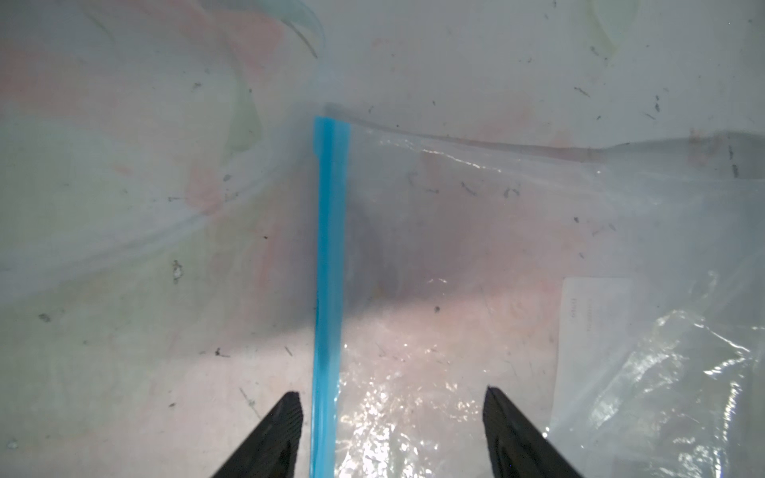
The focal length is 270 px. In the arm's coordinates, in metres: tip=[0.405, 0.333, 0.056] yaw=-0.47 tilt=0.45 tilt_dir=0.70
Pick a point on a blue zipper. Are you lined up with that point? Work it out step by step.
Blue zipper: pixel (329, 248)
Going straight down, the gripper lands at: (371, 355)
Error right in the picture ≈ -0.019 m
Error up in the picture ≈ 0.050 m
Picture right, in the arm's axes = (cos(yaw), sin(yaw)) = (cos(-0.47), sin(-0.47)) = (0.892, -0.453)
Picture up, in the arm's axes = (-sin(yaw), cos(yaw)) = (0.453, 0.892)
Move = error right * picture right + error up * picture up = -0.019 * (0.892, -0.453) + 0.050 * (0.453, 0.892) = (0.006, 0.053) m
Goal = tip + move = (0.405, 0.333) + (0.006, 0.053) = (0.411, 0.386) m
Length of the move = sqrt(0.006^2 + 0.053^2) = 0.053 m
Lined up (within 0.02 m)? 0.053 >= 0.02, so no
